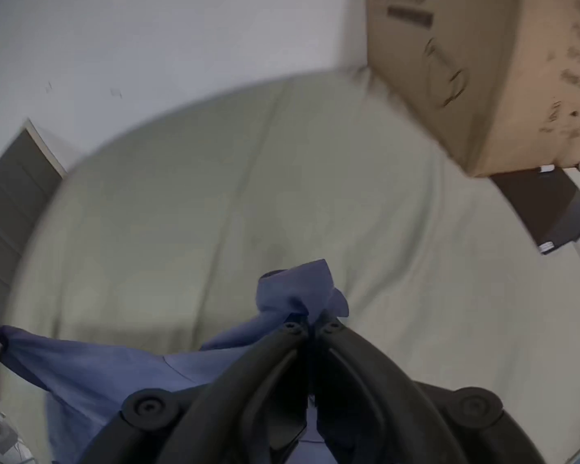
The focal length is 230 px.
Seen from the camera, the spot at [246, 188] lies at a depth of 15 in.
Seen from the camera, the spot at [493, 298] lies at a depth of 8 in.
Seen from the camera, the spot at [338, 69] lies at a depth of 26 in.
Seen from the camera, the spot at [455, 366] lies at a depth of 7 in.
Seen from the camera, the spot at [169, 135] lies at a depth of 24 in.
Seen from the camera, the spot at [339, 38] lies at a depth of 22 in.
